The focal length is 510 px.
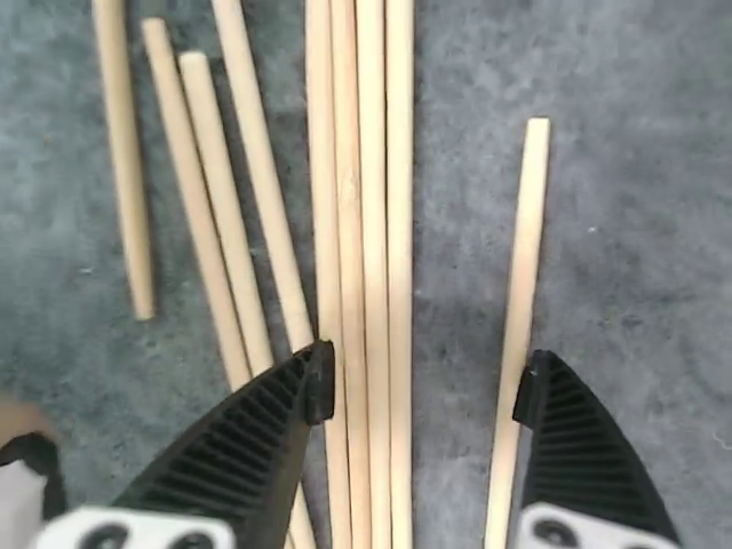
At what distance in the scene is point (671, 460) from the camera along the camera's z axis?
0.14 metres

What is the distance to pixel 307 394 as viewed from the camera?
4.37 inches

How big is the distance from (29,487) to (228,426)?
0.278 ft

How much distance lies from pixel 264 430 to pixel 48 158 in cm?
8.2

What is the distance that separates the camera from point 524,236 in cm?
11.9

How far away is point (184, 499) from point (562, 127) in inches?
4.08

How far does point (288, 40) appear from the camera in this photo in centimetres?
11.1

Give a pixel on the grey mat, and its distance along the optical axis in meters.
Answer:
(641, 172), 0.116 meters

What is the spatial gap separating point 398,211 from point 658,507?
7.3 cm

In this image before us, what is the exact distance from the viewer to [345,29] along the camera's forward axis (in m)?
0.11

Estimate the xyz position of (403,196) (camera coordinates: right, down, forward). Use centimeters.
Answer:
(0.6, -1.8, 11.6)

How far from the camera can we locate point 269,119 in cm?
11.6

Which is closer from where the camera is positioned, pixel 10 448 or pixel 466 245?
pixel 466 245

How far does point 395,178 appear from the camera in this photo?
0.12m

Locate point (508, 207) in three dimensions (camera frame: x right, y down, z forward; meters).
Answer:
(0.030, -0.016, 0.120)

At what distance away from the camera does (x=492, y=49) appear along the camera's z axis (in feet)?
0.36

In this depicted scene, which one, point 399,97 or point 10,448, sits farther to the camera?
point 10,448
